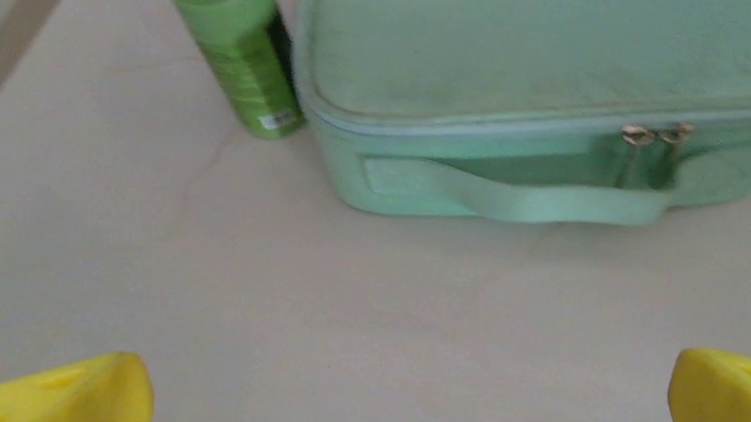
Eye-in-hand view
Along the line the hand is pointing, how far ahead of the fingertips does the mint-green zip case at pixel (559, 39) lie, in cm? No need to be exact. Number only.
18
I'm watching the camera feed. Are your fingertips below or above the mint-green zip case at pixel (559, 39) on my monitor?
below
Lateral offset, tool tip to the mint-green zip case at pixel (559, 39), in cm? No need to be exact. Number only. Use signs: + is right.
7
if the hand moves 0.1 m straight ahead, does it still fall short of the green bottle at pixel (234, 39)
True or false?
true
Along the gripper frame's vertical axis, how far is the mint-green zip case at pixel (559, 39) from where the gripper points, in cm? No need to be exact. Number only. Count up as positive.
3
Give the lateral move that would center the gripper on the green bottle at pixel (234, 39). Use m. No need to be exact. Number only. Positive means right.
-0.09
